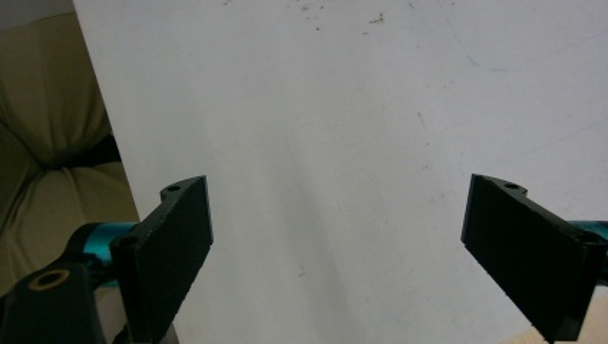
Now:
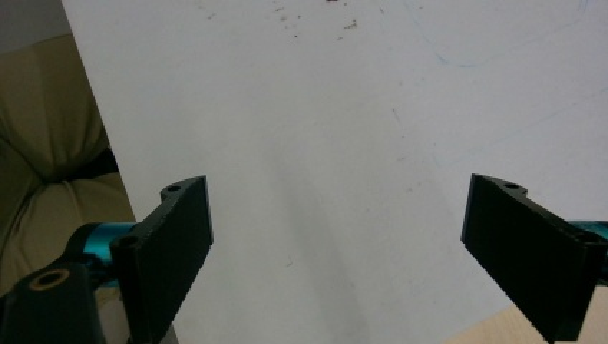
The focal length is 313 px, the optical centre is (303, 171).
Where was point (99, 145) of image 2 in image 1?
[101, 131]
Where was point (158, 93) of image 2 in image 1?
[167, 84]
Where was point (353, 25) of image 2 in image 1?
[380, 19]
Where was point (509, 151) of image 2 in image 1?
[540, 164]
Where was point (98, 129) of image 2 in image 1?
[100, 114]
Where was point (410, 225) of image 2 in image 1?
[431, 239]
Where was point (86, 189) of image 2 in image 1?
[87, 179]
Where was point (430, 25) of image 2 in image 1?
[463, 23]
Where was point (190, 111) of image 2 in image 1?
[200, 104]
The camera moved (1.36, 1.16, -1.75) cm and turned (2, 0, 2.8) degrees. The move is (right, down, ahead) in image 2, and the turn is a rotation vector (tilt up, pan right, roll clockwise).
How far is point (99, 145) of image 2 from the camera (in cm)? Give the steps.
In image 1: (101, 131)
Lens distortion: small
Corrected for the turn = (101, 131) rotated by (-2, 0, -2.8) degrees = (100, 152)
Parallax in y = 152 - 145 = 7 px, too small to triangulate
Depth ≈ 46.3 cm
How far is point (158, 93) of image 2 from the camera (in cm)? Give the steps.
In image 1: (167, 84)
Lens distortion: small
Corrected for the turn = (167, 84) rotated by (-2, 0, -2.8) degrees = (164, 102)
Parallax in y = 102 - 93 = 9 px, too small to triangulate
Depth ≈ 27.5 cm
